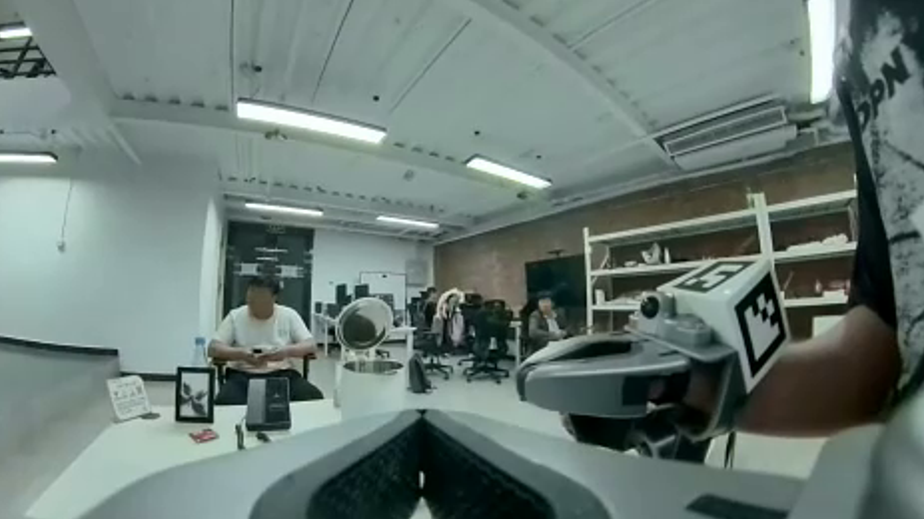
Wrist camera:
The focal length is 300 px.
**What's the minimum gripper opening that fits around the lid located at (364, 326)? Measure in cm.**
Approximately 12.8 cm

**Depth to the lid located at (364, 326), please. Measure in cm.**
Approximately 65.2 cm

